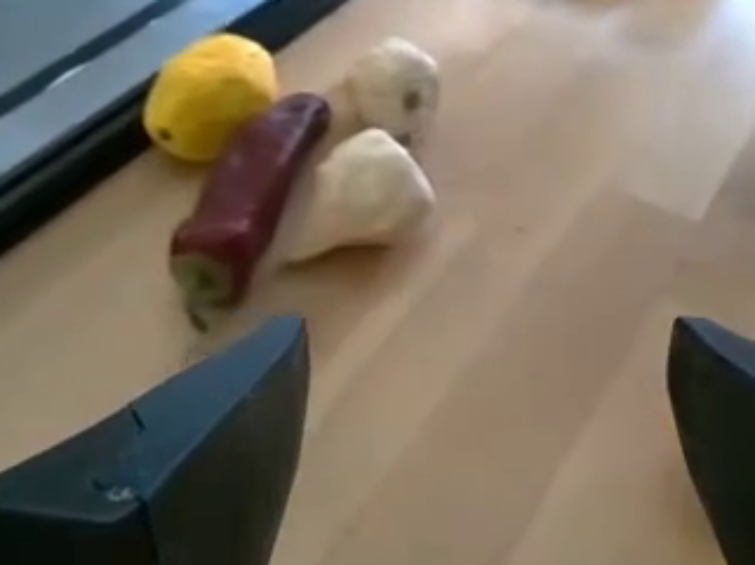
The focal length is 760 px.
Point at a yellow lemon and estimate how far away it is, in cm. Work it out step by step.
Position in the image: (212, 92)
Endpoints: (158, 142), (259, 46)
Span in pixels = √((259 - 158)² + (142 - 46)²) = 139 px
Actual span ≈ 6.4 cm
Distance = focal length × actual span / span in pixels = 760 × 6.4 / 139 = 35.0 cm
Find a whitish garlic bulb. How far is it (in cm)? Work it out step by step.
Position in the image: (370, 205)
Endpoints: (300, 231), (418, 163)
Span in pixels = √((418 - 300)² + (231 - 163)²) = 136 px
Actual span ≈ 5.8 cm
Distance = focal length × actual span / span in pixels = 760 × 5.8 / 136 = 32.4 cm
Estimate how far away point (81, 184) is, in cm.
34.3
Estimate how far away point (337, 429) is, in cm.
26.9
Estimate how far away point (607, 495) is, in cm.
25.3
